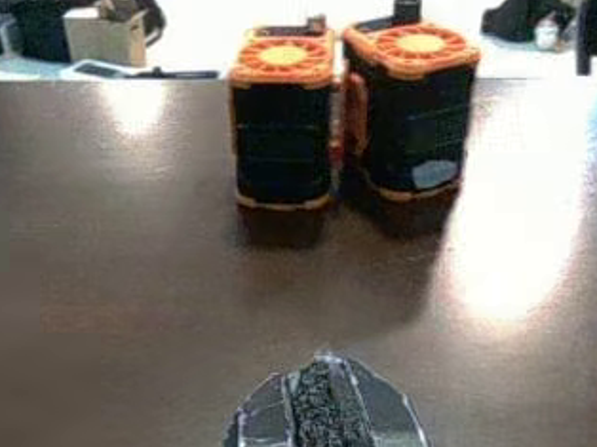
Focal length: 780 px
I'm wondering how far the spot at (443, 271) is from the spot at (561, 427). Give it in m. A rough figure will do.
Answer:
0.11 m
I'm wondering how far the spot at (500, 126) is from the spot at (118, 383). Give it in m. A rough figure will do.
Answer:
0.31 m
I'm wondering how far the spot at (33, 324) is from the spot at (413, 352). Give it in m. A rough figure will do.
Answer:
0.17 m
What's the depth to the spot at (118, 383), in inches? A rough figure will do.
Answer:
12 in
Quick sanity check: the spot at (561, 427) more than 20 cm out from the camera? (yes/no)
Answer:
yes
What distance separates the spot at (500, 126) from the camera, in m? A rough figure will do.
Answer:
0.52 m
